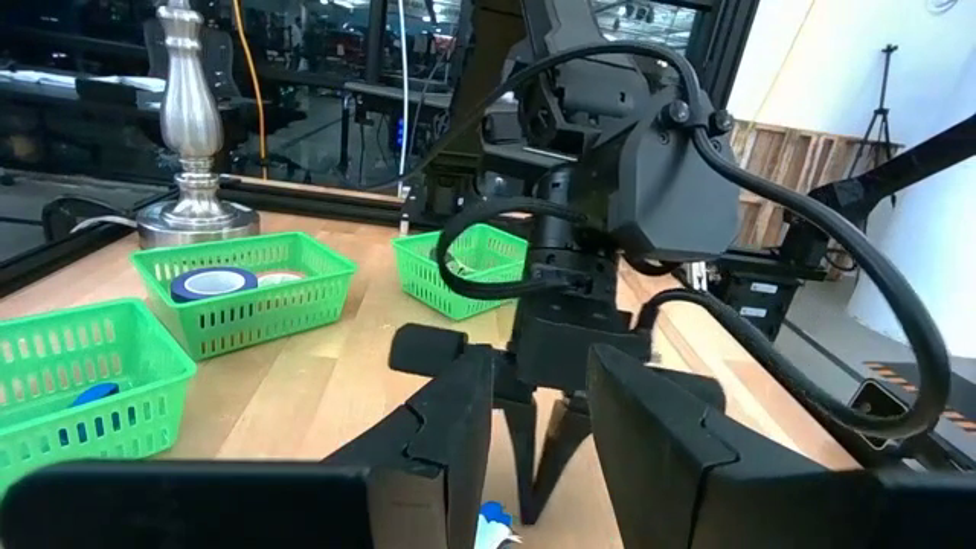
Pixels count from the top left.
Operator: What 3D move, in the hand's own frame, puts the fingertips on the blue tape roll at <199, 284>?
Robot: Left by 25.6 cm / down by 8.8 cm / forward by 28.6 cm
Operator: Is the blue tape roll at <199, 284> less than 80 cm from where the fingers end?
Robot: Yes
